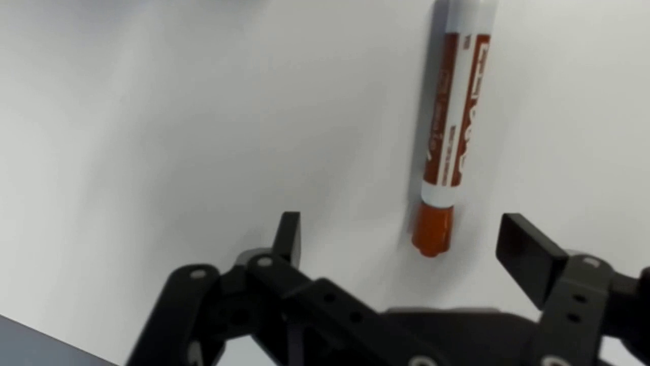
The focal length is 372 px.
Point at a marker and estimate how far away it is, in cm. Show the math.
Position in the image: (453, 112)
Opposite edges: (430, 124), (470, 129)
Apparent size = sqrt((470 - 430)^2 + (129 - 124)^2) = 40 px
True size: about 1.7 cm
Depth = focal length * true size / apparent size = 372 * 1.7 / 40 = 15.8 cm
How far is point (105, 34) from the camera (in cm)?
16.8
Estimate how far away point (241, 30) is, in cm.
16.3
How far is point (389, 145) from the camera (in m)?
0.176
